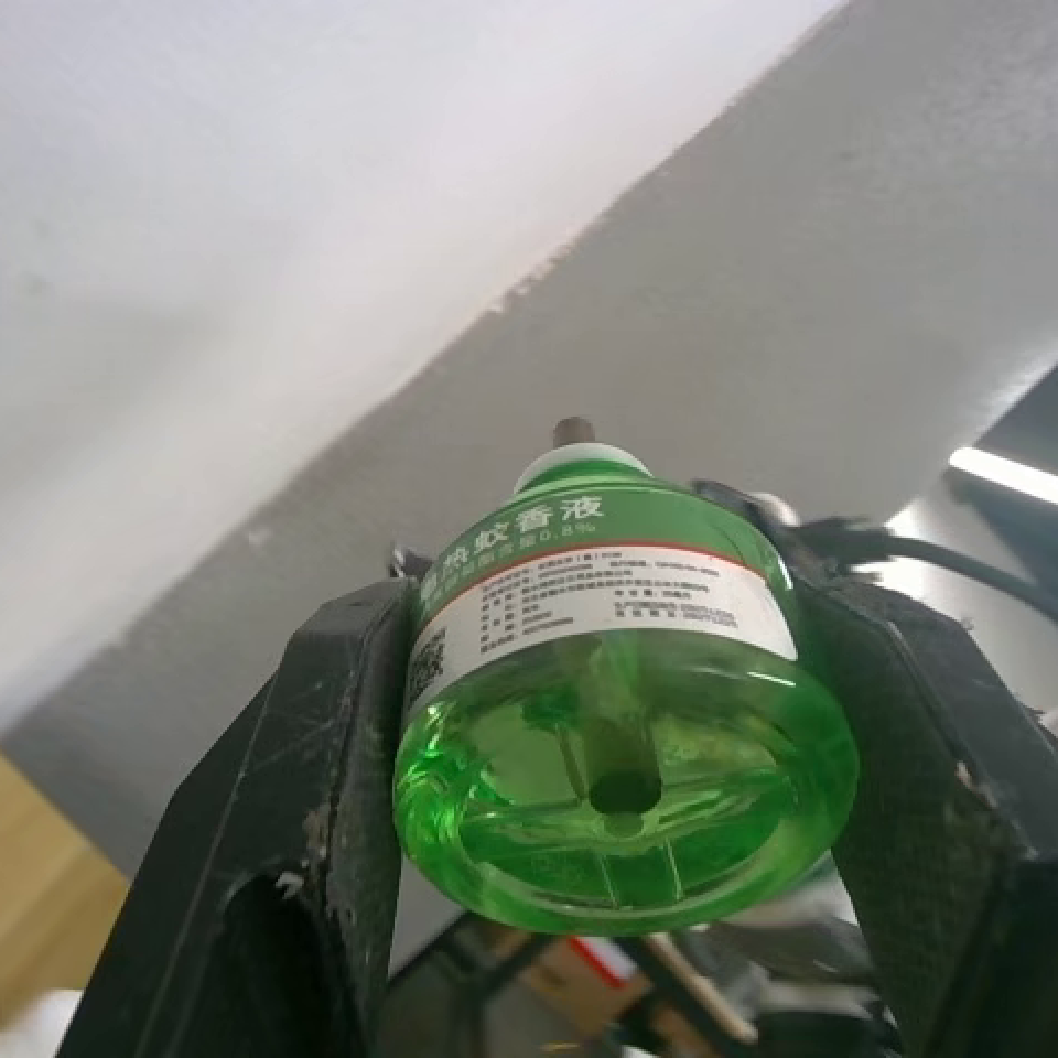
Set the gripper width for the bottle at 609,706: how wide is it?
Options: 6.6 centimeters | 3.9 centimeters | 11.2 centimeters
3.9 centimeters

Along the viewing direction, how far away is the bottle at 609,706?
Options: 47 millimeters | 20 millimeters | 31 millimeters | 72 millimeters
72 millimeters

